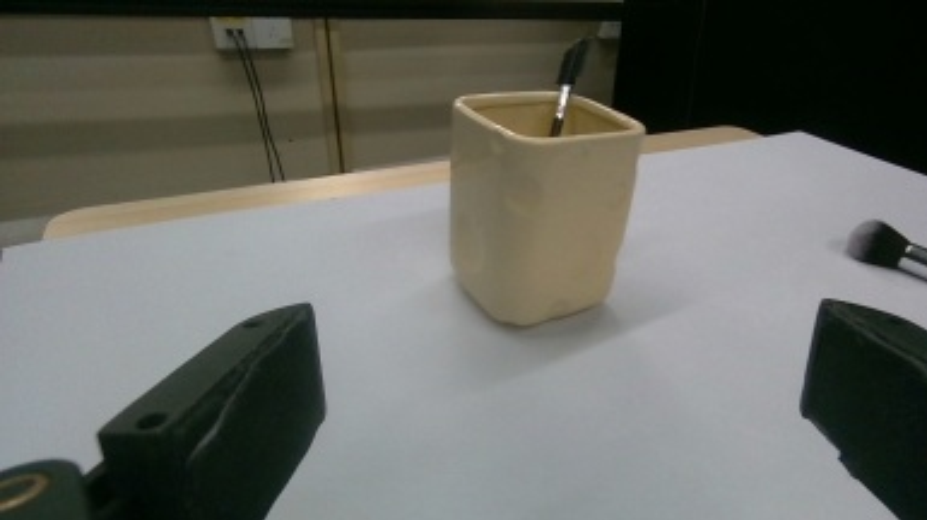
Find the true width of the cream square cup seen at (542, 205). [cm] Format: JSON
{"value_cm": 9.6}
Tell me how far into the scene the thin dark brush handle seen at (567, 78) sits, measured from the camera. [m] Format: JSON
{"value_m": 0.301}
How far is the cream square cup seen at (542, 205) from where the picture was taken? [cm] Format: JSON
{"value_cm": 24.5}
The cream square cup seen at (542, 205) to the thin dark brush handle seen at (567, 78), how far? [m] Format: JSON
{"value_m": 0.102}
